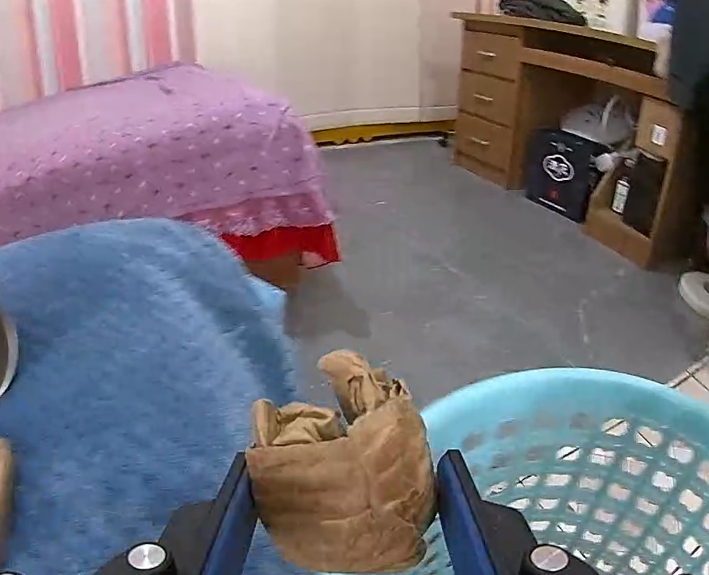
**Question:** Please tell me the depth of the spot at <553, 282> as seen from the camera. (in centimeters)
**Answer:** 134.0

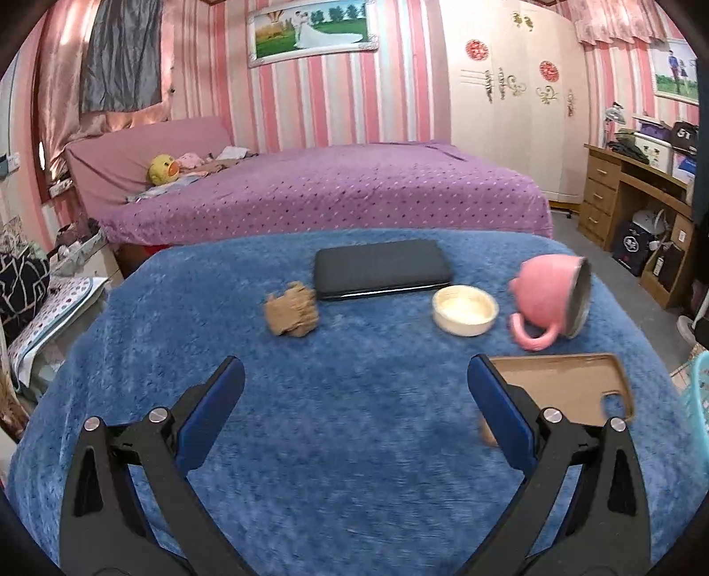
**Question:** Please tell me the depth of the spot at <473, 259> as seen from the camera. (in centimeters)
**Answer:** 31.9

